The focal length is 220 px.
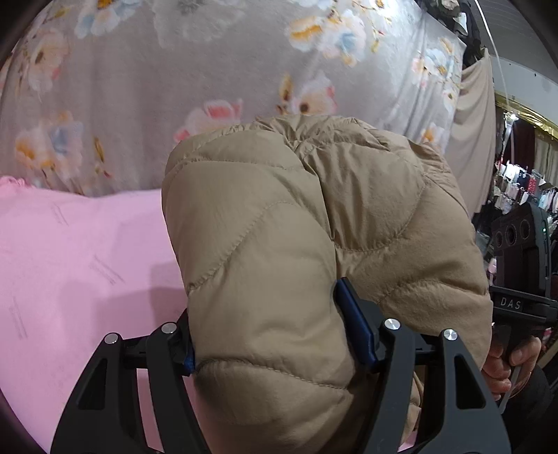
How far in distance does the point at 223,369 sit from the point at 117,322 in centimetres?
28.3

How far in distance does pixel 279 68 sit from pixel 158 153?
388mm

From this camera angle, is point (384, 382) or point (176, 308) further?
point (176, 308)

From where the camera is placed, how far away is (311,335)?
0.073 meters

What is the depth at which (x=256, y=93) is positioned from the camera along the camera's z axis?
0.480 metres

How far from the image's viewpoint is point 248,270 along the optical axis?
0.266 feet

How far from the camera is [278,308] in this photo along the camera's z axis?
74 millimetres

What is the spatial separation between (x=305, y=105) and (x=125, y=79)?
0.500 m

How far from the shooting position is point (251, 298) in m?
0.075

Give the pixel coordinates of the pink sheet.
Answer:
[70, 262]

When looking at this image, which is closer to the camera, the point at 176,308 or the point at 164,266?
the point at 176,308

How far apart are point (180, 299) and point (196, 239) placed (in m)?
0.265

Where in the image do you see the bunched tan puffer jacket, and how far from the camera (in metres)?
[314,244], 0.100 metres

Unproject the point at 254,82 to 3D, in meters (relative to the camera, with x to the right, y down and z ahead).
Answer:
(-0.063, -0.368, 0.457)

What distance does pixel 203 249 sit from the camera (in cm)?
8.7

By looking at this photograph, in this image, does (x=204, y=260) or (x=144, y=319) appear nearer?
(x=204, y=260)

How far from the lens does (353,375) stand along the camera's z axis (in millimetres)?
71

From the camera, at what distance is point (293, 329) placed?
0.234 feet

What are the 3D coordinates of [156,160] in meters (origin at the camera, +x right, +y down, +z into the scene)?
(-0.323, -0.177, 0.482)
